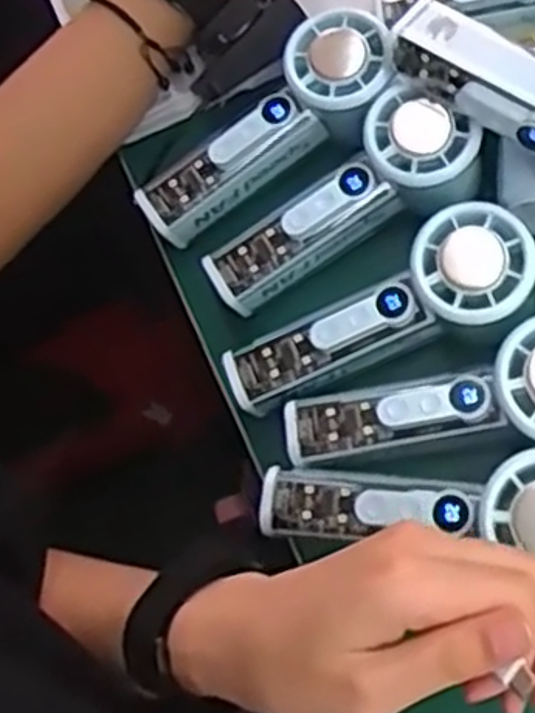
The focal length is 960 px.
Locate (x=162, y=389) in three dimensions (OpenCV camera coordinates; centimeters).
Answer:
(-11.9, 3.3, 116.6)

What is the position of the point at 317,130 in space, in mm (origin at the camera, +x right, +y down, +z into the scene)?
(25, -117, 488)

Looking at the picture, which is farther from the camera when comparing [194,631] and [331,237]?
[331,237]

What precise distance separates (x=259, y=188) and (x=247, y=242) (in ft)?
0.172

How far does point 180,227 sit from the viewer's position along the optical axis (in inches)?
19.65

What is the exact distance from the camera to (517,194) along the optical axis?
440mm

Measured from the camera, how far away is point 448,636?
32.3 cm

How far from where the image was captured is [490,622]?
320mm

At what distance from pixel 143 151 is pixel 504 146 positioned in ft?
0.714

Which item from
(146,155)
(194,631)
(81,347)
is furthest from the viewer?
(81,347)

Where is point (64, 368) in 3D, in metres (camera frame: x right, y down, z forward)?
(-0.224, 0.007, 1.137)

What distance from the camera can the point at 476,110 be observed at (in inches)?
16.68

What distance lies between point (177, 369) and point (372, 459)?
0.716 meters

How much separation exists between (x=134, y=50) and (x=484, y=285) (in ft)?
0.741

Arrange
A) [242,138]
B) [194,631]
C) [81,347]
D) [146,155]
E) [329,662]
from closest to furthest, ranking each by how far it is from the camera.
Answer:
[329,662] → [194,631] → [242,138] → [146,155] → [81,347]

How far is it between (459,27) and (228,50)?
13.2cm

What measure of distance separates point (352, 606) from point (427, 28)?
256 millimetres

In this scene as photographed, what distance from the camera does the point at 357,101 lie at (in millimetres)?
460

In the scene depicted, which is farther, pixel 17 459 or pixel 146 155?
pixel 17 459

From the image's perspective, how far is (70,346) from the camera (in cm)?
112.2

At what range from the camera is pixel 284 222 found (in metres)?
0.465

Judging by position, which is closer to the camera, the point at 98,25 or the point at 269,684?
the point at 269,684

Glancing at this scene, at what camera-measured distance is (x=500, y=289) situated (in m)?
0.419
